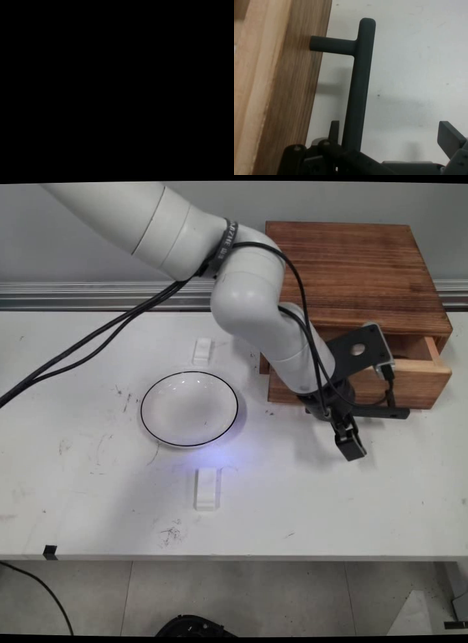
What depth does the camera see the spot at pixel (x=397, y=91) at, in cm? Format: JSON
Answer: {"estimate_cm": 25.8}
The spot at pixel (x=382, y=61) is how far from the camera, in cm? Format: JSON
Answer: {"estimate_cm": 27.0}
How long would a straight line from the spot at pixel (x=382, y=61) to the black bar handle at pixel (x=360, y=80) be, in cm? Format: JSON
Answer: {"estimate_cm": 10.5}
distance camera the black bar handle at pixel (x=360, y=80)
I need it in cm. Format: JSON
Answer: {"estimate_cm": 17.3}
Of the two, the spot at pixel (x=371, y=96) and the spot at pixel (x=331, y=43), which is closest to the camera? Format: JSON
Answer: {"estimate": "spot at pixel (x=331, y=43)"}
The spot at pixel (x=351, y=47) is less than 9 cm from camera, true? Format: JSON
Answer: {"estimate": false}
